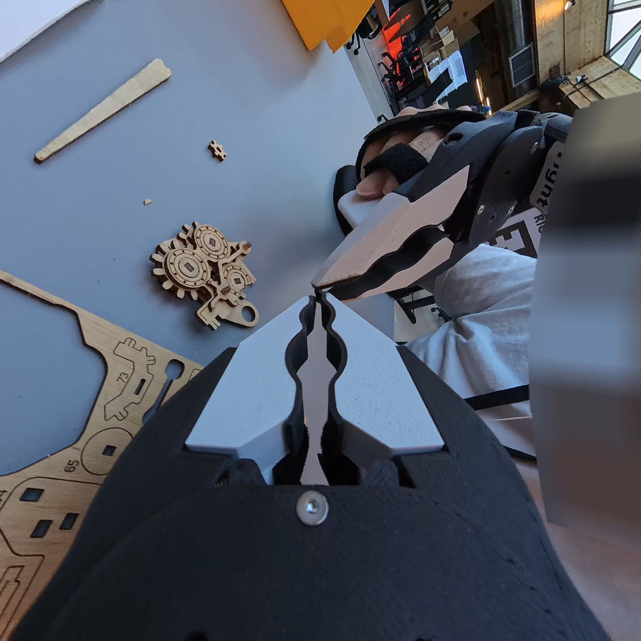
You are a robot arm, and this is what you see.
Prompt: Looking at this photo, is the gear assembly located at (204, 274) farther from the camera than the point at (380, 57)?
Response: no

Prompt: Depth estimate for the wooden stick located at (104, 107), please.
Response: 12.1 centimeters

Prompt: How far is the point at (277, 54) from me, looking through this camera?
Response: 27.4 centimeters

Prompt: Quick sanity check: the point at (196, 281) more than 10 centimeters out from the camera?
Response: yes

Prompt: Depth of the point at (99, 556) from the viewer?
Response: 4.8 centimeters

